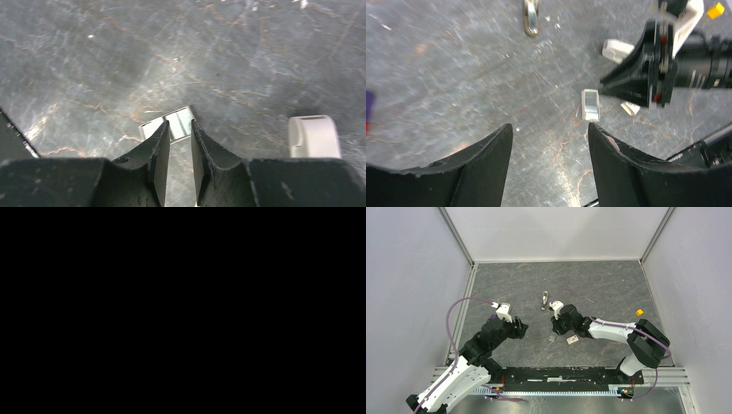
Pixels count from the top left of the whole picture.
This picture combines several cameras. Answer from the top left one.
the surface at <159, 103> observed depth (m):
0.203
the surface at <208, 29> camera depth (m):
0.187
farther from lens, the strip at <180, 124> or the surface at <32, 35>:
surface at <32, 35>
the surface at <183, 183> depth value (m):
0.203
the surface at <190, 162> observed depth (m):
0.200
